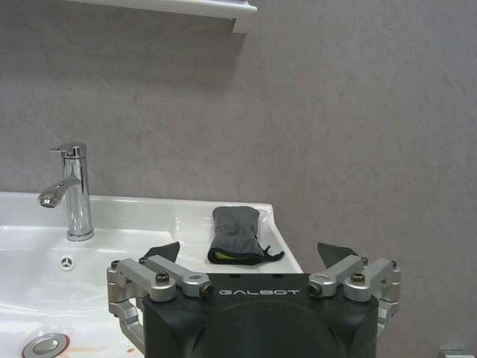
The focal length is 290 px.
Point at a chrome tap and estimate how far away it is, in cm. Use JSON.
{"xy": [73, 186], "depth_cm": 52.5}
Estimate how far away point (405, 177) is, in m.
0.694
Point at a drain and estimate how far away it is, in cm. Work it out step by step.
Location: (47, 346)
Edge pixels: (26, 345), (67, 345)
Apparent span = 67 - 26 = 41 px
Real span ≈ 6.4 cm
Distance from the camera = focal length · real span / apparent span = 290 · 6.4 / 41 = 45.3 cm
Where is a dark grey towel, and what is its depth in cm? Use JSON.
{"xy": [234, 246], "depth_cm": 51.1}
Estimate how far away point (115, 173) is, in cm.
62.8
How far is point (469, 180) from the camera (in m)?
0.707
